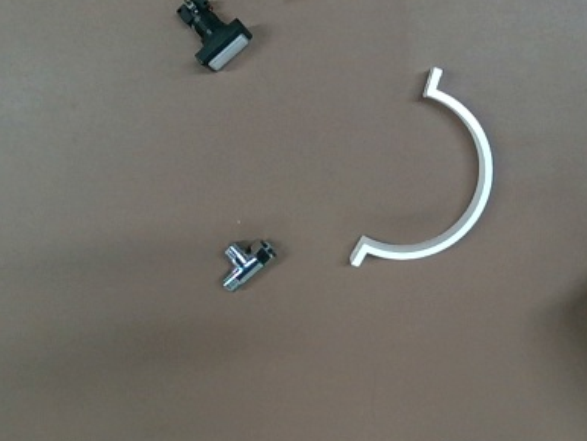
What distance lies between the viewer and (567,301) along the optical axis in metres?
0.564

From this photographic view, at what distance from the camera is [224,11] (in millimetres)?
541

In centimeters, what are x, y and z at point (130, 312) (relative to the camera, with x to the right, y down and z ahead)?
(-16.5, 9.3, 59.9)

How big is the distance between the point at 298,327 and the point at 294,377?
0.179ft

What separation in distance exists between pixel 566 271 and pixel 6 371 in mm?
579

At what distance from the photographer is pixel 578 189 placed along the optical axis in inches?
21.44

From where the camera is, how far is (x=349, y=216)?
0.565 metres

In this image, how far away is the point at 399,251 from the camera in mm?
557

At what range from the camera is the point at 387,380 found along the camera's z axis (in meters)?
0.591

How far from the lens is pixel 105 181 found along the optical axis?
0.577 metres

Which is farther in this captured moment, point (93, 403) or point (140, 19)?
point (93, 403)

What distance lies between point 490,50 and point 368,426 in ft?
1.267

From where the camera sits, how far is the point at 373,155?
0.554m

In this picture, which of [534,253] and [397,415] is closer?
[534,253]

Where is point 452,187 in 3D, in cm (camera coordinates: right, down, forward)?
(15.0, -3.1, 55.3)

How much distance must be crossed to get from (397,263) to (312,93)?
18.1cm

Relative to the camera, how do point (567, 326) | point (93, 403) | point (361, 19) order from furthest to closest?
1. point (93, 403)
2. point (567, 326)
3. point (361, 19)

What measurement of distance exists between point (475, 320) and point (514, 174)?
147 millimetres

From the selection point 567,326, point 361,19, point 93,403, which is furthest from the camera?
point 93,403

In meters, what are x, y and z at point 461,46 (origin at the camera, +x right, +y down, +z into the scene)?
(0.152, -0.157, 0.531)

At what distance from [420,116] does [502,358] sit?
0.253m

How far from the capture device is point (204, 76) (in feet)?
1.813

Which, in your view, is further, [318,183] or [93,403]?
[93,403]
